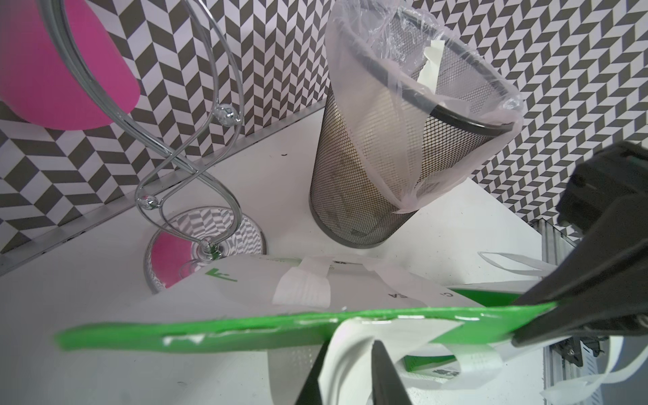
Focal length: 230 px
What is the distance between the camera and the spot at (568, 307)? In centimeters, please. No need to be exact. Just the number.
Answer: 11
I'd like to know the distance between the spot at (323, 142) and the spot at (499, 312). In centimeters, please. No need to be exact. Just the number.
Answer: 27
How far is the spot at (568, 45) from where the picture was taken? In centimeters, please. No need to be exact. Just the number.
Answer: 49
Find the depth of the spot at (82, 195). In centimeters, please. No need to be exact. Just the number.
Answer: 30
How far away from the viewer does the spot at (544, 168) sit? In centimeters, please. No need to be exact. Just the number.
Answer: 64
